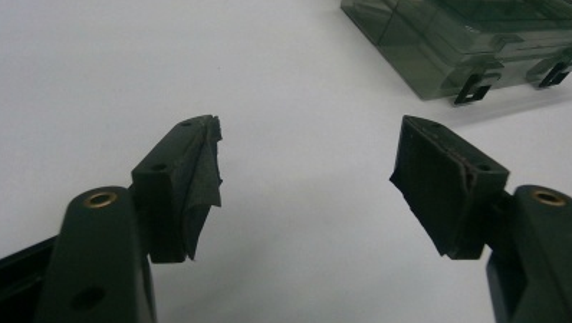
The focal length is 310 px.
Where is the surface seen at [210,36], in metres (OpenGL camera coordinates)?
(-0.050, 0.083, -0.207)

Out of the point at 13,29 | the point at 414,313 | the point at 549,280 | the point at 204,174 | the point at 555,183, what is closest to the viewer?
the point at 549,280

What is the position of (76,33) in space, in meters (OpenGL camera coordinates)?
(-0.119, 0.073, -0.178)

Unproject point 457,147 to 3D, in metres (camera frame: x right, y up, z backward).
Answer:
(0.049, 0.004, -0.087)

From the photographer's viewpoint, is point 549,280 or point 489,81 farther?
point 489,81

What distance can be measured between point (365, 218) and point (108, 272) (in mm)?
119

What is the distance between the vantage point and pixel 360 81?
21.8 centimetres

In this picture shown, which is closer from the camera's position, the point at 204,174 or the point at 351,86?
the point at 204,174

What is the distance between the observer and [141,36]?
0.624 feet

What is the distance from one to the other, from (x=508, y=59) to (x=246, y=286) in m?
0.234

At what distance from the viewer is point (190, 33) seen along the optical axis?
0.667 feet

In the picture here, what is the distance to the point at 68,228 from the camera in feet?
0.207

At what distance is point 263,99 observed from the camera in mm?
183

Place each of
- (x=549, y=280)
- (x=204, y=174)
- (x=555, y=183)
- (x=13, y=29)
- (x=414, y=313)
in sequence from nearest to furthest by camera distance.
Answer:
(x=549, y=280), (x=204, y=174), (x=414, y=313), (x=13, y=29), (x=555, y=183)

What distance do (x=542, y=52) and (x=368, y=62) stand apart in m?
0.135

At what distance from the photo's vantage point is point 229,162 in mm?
150

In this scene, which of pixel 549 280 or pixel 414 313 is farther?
pixel 414 313

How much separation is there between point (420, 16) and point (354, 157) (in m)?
0.113

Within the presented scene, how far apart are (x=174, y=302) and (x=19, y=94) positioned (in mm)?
122

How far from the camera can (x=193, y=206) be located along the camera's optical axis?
86 mm

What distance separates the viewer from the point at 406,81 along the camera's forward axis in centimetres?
23.1

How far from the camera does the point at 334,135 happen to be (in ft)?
0.588
